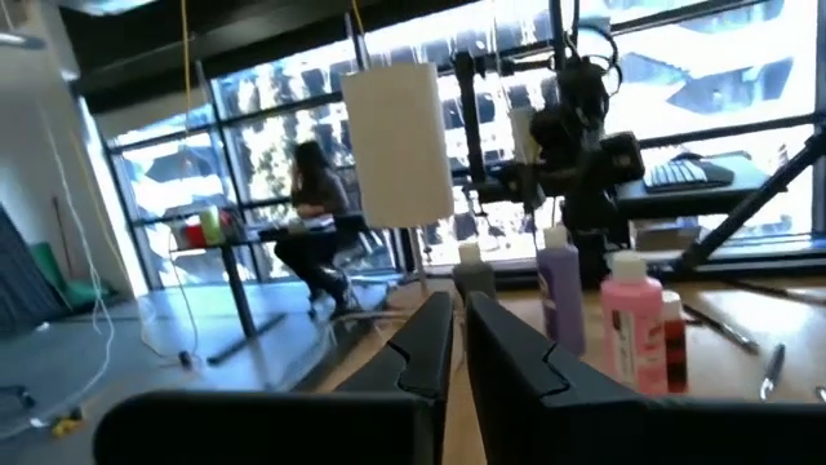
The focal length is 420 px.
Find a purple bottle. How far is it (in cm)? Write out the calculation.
Pixel: (558, 257)
Endpoints: (541, 293), (580, 290)
Size in the image = sqrt((580 - 541)^2 + (293 - 290)^2) = 39 px
Real size: about 4.8 cm
Distance from the camera = focal length * real size / size in the image = 420 * 4.8 / 39 = 51.7 cm
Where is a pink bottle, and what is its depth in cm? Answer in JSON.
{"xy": [633, 291], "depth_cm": 35.9}
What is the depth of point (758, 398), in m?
0.397
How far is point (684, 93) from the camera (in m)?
3.020
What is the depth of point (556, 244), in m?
0.511
